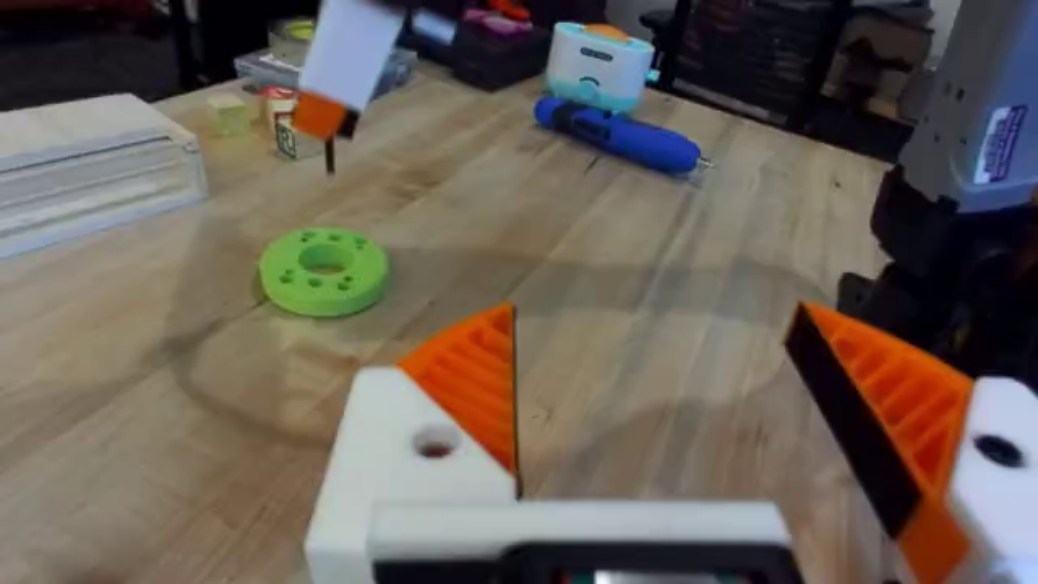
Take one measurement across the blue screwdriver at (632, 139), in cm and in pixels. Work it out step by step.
Physical size ≈ 20.4 cm
Edge pixels: (536, 107), (699, 162)
Size in the image = √((699 − 536)² + (162 − 107)²) = 172 px
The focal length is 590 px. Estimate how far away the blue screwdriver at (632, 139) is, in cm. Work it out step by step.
Depth = focal length × physical size / size in the image = 590 × 20.4 / 172 = 70.0 cm
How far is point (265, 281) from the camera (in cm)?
40.2
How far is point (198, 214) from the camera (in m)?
0.477
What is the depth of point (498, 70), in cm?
78.7
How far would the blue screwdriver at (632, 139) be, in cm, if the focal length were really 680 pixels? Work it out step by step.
Depth = focal length × physical size / size in the image = 680 × 20.4 / 172 = 80.7 cm
